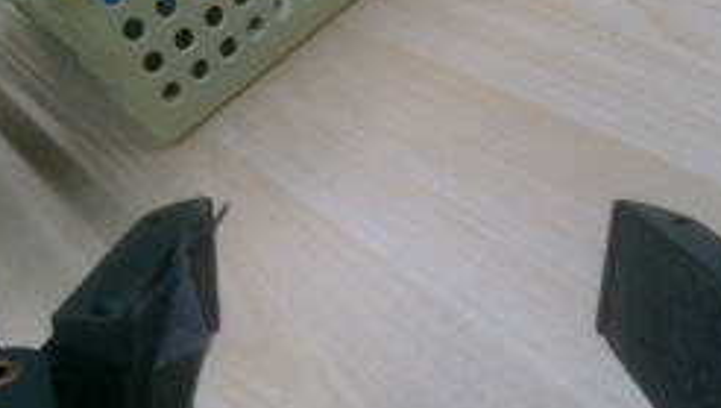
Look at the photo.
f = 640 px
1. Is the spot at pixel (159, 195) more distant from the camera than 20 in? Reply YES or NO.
NO.
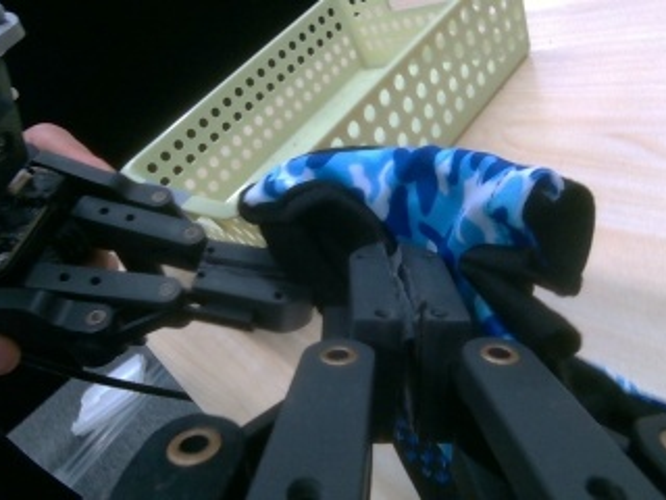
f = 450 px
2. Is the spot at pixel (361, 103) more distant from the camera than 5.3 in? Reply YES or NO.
YES.
